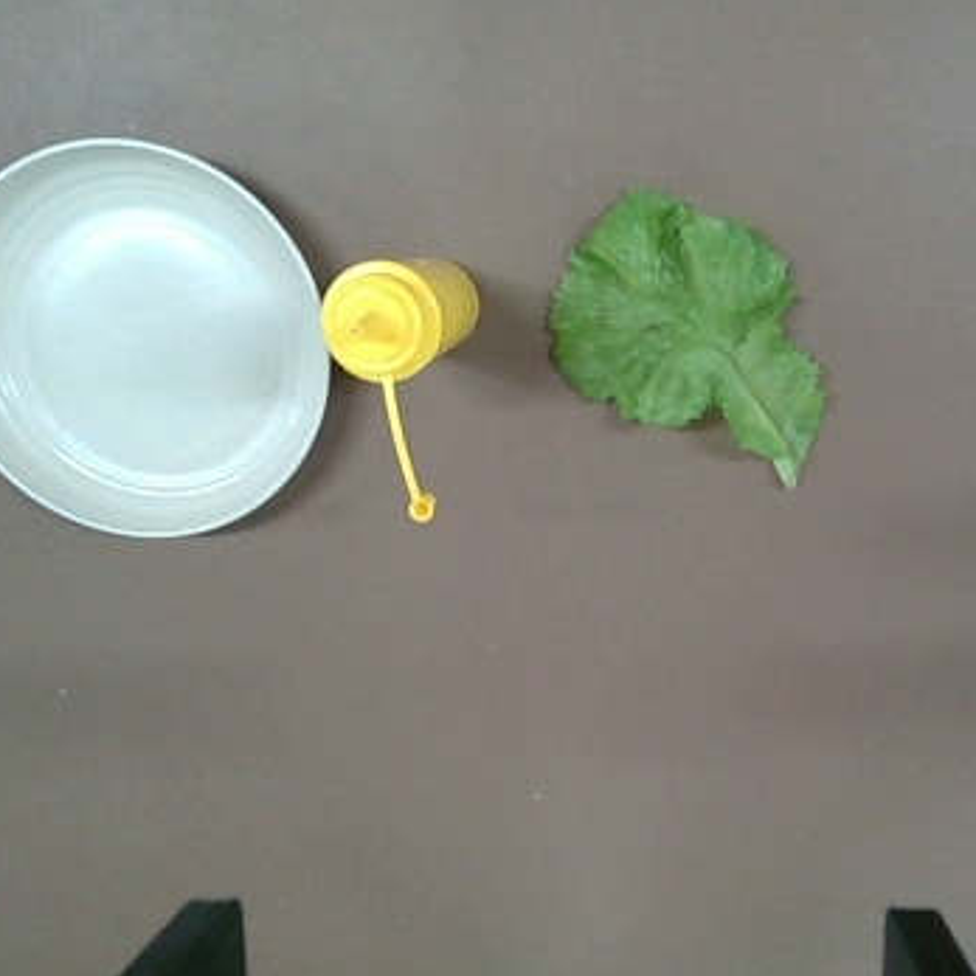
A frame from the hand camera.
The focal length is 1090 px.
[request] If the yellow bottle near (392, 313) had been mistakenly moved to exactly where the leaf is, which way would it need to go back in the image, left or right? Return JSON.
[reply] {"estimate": "left"}
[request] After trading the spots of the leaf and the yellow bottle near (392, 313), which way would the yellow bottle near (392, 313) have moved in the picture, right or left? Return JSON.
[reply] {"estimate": "right"}
